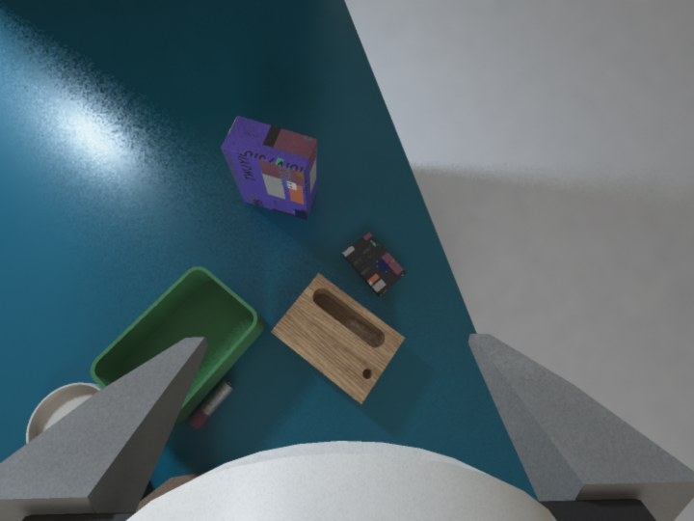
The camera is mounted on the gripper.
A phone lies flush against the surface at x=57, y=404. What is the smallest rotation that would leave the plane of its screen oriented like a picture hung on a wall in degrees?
89
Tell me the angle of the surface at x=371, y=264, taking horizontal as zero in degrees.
0
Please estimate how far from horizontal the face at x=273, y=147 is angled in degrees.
0
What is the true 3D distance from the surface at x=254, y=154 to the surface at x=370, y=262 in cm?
18.5
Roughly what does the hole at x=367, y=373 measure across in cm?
1.0
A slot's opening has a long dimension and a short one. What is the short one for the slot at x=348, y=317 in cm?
2.1
